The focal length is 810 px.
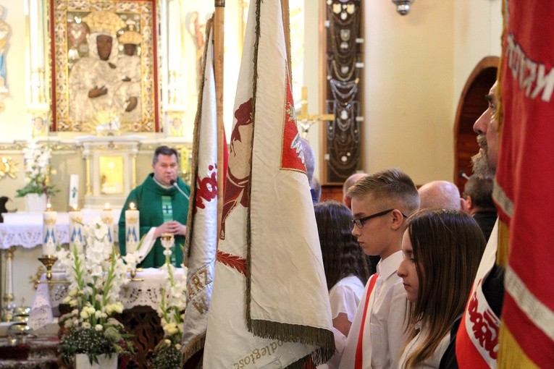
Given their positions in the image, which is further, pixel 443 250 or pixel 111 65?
pixel 111 65

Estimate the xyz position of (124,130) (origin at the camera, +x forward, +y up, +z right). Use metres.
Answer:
(12.99, 0.86, -2.44)

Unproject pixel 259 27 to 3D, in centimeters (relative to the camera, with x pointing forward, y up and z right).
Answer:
(278, 54, -6)

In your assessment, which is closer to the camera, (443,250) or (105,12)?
(443,250)

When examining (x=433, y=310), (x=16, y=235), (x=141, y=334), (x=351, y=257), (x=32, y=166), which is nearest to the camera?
(x=433, y=310)

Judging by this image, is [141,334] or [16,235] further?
[16,235]

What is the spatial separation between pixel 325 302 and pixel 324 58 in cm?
635

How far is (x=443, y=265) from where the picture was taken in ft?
7.50

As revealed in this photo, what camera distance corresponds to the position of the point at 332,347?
2.54 metres

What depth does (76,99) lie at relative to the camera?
1295 cm

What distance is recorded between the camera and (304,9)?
29.9ft

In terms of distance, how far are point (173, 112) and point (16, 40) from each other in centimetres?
267

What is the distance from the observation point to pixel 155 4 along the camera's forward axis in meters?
13.1

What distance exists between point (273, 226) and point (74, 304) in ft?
7.65

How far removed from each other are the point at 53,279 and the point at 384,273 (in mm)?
3157

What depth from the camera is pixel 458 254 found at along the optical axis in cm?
229

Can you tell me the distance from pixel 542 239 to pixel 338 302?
2.13 metres

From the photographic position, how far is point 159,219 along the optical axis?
257 inches

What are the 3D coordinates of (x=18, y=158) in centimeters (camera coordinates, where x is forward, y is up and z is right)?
(1241, 40, -395)

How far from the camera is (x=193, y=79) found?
12992mm

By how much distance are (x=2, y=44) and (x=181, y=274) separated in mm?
8637

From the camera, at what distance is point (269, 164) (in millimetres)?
2641

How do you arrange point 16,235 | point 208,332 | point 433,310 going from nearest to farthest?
point 433,310
point 208,332
point 16,235
